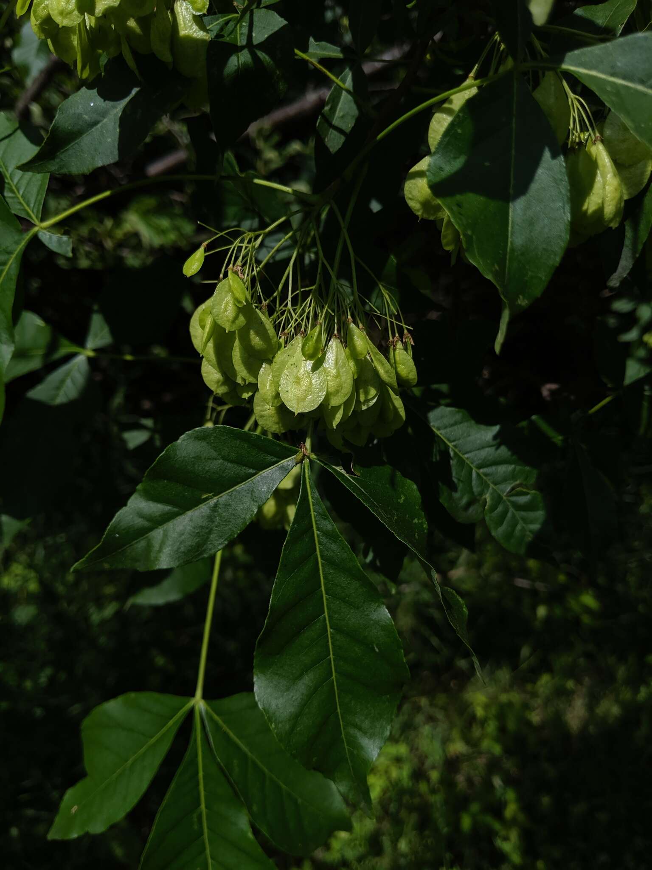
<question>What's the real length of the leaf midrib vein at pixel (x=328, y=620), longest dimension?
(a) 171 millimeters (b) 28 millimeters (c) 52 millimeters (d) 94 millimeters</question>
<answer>d</answer>
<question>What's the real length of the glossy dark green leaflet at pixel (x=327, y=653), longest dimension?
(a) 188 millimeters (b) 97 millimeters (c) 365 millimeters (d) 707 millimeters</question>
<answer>b</answer>
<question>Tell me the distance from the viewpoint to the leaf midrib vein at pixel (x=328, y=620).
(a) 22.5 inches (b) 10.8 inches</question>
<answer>b</answer>
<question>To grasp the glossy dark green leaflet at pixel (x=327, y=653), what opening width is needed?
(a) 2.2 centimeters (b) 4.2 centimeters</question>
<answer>b</answer>
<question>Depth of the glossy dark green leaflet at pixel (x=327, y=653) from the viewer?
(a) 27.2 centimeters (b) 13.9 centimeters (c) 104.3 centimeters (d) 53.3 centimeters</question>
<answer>a</answer>
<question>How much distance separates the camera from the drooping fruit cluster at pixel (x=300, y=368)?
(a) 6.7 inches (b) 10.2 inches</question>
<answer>b</answer>
